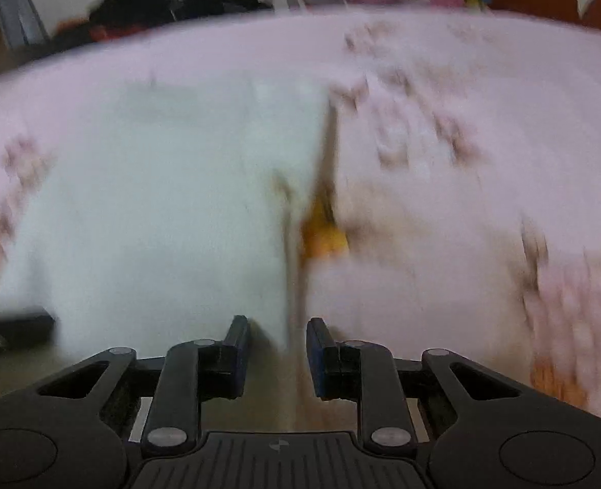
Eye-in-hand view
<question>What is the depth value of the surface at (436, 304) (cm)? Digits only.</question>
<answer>18.5</answer>
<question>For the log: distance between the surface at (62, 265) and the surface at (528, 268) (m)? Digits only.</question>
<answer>0.257</answer>
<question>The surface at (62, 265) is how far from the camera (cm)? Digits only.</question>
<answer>16.9</answer>
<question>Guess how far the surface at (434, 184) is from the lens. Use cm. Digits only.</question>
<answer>24.0</answer>
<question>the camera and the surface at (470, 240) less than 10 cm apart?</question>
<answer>No</answer>
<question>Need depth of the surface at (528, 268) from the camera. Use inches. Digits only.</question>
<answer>7.6</answer>
